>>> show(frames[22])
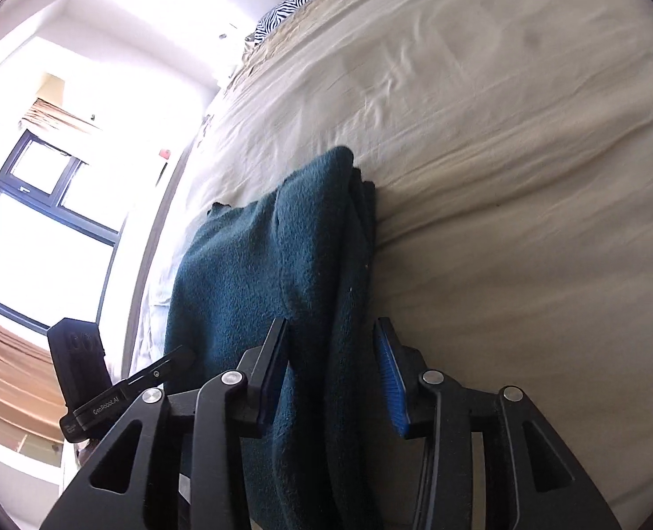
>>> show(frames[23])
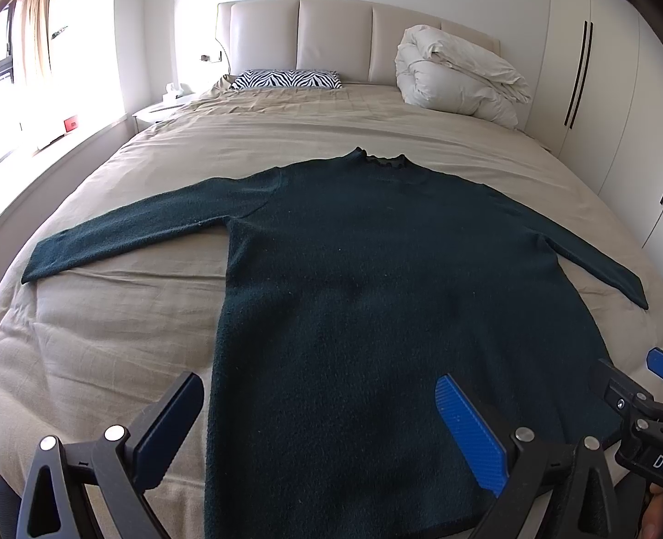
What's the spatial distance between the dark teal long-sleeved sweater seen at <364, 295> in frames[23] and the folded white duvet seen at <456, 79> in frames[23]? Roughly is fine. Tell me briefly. About 128 centimetres, straight-line.
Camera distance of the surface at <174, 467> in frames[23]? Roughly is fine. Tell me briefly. Maybe 14 centimetres.
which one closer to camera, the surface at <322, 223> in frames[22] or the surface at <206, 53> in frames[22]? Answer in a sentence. The surface at <322, 223> in frames[22] sits closer.
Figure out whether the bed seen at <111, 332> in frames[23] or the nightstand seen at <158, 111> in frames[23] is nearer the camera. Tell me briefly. the bed
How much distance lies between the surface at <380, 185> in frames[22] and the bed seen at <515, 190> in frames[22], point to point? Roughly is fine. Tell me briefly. Approximately 11 centimetres.
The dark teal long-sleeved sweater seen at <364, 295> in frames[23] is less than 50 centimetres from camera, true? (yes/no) Yes.
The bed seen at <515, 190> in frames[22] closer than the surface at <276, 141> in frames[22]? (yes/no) Yes.
